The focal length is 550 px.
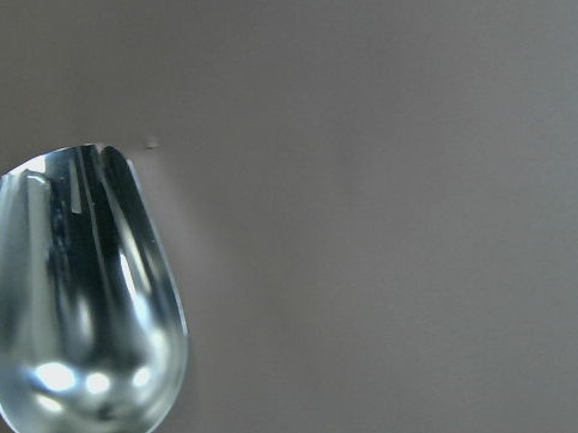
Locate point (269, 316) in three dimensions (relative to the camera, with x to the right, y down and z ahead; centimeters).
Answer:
(-1.0, 5.3, 29.8)

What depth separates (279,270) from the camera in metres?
0.294

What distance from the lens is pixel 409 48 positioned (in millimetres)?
277

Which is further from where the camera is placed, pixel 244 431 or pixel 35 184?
pixel 244 431

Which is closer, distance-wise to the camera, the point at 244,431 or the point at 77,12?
the point at 77,12

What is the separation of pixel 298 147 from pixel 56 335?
0.157 m

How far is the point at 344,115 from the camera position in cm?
28.3

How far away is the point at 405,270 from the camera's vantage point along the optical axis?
0.958 feet

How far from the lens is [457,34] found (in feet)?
0.905

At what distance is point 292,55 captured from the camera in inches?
11.01

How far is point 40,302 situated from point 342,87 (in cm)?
19.0

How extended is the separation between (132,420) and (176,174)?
0.131 meters

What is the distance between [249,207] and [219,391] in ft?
0.334

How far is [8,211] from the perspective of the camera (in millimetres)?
285

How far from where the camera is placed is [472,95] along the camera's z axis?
279 millimetres

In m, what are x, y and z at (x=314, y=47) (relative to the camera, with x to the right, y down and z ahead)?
(0.013, -0.086, 0.279)

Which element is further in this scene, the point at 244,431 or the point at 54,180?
the point at 244,431

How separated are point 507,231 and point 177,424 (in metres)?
0.204

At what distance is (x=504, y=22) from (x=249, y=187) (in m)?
0.153

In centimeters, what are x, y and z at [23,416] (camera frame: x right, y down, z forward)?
(-13.5, 10.1, 28.3)

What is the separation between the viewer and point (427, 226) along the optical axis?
289mm
